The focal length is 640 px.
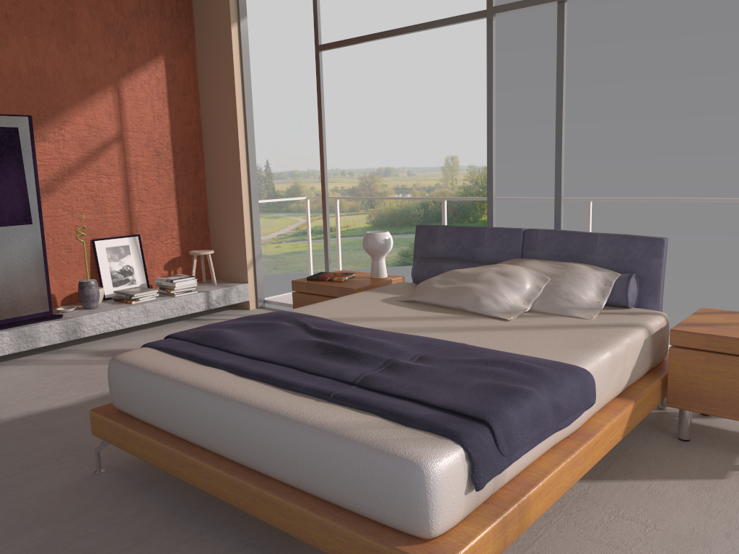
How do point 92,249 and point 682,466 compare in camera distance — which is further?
point 92,249

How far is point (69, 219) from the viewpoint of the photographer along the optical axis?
18.3 ft

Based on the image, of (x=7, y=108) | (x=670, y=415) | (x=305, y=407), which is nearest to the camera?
(x=305, y=407)

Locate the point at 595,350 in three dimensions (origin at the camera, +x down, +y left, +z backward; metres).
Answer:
(0.31, -0.96, -2.73)

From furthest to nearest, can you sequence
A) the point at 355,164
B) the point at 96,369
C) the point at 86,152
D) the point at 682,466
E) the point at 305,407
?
the point at 355,164 > the point at 86,152 > the point at 96,369 > the point at 682,466 > the point at 305,407

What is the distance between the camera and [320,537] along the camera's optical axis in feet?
6.57

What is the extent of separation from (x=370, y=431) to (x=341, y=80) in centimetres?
2204

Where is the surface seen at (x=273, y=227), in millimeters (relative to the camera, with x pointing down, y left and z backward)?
(-1785, 3453, -23113)

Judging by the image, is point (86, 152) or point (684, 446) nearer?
point (684, 446)

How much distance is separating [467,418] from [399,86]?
22305mm

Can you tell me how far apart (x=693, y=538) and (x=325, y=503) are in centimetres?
137

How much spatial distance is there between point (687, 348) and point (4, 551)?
3008 millimetres

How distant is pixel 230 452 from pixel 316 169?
21253 millimetres

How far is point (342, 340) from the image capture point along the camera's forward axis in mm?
2849

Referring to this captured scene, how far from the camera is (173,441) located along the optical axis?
2.57 metres

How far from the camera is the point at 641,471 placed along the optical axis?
2.84 meters

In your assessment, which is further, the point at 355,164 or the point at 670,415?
the point at 355,164

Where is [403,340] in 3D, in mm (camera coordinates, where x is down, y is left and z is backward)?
(288, -155, -2890)

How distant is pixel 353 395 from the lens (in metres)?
2.21

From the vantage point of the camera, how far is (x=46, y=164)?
5.39m

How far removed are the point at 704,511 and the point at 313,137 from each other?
21443 mm

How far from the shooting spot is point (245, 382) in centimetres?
247

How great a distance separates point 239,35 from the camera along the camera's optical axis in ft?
19.9
